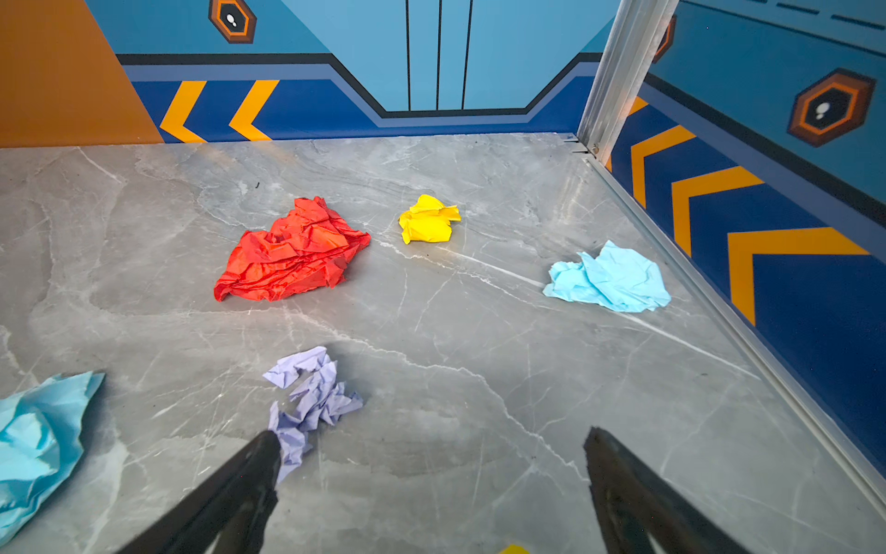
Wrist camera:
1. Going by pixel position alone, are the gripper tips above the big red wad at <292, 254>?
no
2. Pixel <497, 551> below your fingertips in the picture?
yes
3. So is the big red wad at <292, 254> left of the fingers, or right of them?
left
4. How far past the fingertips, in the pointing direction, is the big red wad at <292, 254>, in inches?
~5.4 inches
